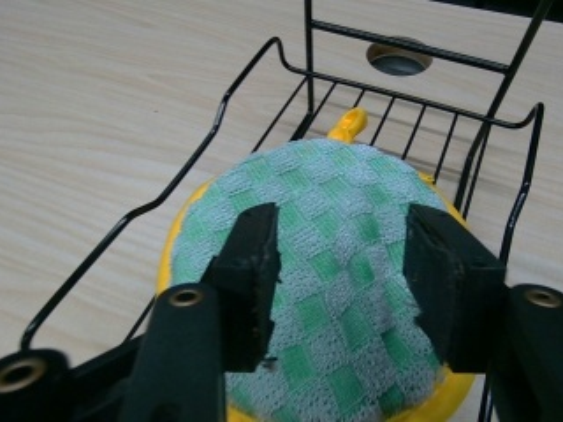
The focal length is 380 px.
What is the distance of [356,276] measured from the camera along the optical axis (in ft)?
0.404

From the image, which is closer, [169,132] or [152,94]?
[169,132]

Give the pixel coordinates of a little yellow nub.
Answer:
[350,122]

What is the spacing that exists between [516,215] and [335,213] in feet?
0.248

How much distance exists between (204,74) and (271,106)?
0.215 ft

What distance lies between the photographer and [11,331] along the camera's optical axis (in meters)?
0.196

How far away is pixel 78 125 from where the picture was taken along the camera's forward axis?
0.904 feet

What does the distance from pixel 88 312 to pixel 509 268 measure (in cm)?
21.2

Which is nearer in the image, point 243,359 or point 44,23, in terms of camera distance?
point 243,359

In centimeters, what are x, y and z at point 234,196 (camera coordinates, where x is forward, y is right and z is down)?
(14.2, -1.7, -0.5)

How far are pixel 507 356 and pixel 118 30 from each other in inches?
14.82

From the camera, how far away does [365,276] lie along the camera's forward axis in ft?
0.404

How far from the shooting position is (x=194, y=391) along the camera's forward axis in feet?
0.160

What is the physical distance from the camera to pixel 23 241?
0.740 ft

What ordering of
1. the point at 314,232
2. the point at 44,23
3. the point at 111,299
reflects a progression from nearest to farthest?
the point at 314,232
the point at 111,299
the point at 44,23

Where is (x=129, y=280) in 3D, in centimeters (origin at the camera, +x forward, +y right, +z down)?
(20.5, -7.8, 3.6)

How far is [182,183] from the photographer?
0.778 feet

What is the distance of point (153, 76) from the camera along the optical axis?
0.299 metres
